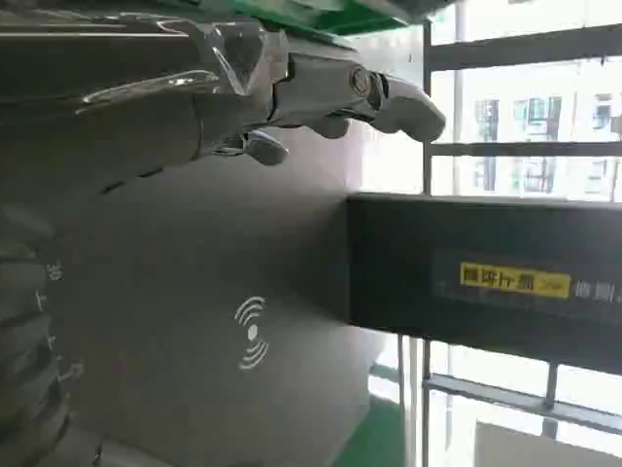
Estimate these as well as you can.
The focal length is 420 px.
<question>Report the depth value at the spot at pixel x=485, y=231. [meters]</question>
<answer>0.367 m</answer>
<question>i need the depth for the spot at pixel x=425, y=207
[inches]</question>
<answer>15.5 in</answer>
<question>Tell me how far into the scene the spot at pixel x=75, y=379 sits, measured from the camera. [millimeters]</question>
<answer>190 mm</answer>
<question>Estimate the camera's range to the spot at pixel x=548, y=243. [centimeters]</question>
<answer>34.0 cm</answer>
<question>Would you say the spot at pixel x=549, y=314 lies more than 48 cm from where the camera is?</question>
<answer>No</answer>
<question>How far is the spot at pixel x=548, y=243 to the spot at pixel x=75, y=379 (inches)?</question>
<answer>13.6 in</answer>
